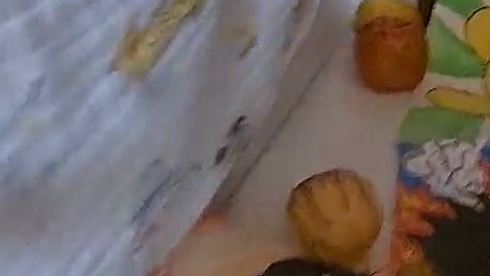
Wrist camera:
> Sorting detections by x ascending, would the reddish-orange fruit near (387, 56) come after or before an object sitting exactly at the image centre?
After
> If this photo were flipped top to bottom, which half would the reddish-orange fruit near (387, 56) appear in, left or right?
Right
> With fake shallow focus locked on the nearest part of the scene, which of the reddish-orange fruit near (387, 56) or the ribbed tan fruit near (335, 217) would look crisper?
The ribbed tan fruit
